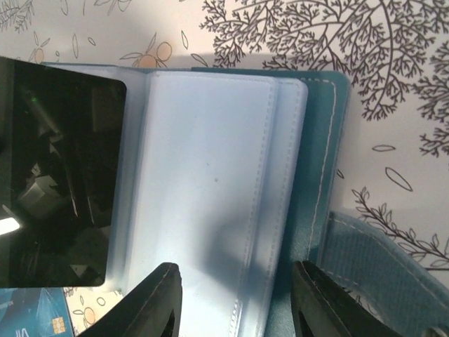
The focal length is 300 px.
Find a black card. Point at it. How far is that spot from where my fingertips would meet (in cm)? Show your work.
Where the fingertips would meet: at (240, 278), depth ≈ 9.5 cm
Black card: at (33, 201), depth ≈ 10.8 cm
Ahead = object depth − fingertip depth = 10.8 − 9.5 = 1.3 cm
Right of the fingertips ≈ -7.5 cm
Down from the fingertips ≈ -2.3 cm
Straight-line distance = √(ahead² + right² + down²) = √(1.3² + (-7.5)² + (-2.3)²) = 8.0 cm
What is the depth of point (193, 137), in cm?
10.3
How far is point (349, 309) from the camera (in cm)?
6.2
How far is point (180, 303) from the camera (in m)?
0.095
